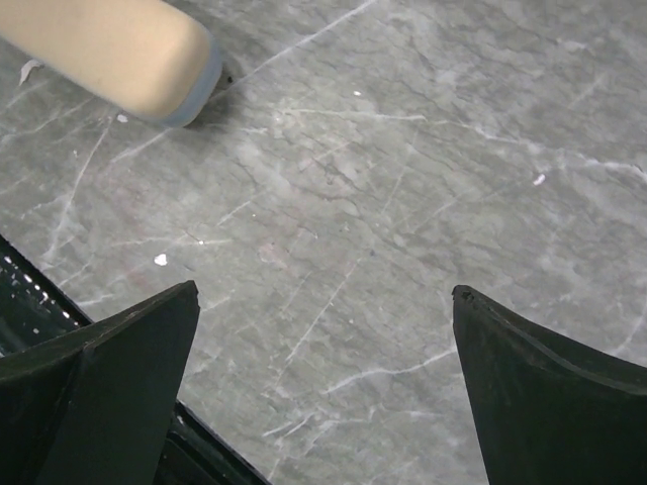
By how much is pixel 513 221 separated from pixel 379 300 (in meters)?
0.100

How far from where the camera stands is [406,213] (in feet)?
0.946

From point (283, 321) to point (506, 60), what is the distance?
0.742 ft

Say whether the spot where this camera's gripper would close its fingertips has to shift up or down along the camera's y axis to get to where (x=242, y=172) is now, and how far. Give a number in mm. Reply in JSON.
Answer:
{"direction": "up", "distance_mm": 67}

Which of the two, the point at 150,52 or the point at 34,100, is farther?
the point at 34,100

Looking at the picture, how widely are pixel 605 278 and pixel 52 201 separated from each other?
15.47 inches

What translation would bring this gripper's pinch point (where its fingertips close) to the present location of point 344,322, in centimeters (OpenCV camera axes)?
(1.5, 3.7, 15.1)

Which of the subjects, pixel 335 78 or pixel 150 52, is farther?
pixel 335 78

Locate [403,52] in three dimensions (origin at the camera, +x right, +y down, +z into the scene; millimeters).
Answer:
(53, -124, 283)

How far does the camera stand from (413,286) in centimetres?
29.0

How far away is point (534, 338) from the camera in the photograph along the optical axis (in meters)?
0.094

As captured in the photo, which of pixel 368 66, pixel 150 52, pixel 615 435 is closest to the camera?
pixel 615 435

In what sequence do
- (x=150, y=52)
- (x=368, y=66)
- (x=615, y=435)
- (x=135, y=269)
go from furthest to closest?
(x=135, y=269) > (x=368, y=66) > (x=150, y=52) > (x=615, y=435)

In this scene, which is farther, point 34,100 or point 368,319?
point 34,100

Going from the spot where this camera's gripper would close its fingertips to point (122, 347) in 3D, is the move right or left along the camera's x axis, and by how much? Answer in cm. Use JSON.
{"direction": "left", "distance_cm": 4.5}

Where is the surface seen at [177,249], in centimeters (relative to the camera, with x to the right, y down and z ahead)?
(-10.5, 0.5, 32.1)

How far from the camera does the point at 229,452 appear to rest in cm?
32.2

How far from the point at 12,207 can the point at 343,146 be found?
0.262 metres

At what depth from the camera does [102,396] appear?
3.66 inches

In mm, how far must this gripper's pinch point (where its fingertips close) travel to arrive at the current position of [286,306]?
162

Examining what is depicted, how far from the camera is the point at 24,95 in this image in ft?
1.107

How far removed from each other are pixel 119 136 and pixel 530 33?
289 mm

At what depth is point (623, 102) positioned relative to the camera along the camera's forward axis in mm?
260

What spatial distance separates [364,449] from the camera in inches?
11.93

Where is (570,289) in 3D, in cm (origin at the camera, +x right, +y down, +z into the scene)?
(15.7, 3.0, 27.2)

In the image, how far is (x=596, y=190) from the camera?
0.266 meters

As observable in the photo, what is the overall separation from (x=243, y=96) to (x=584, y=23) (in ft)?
0.733
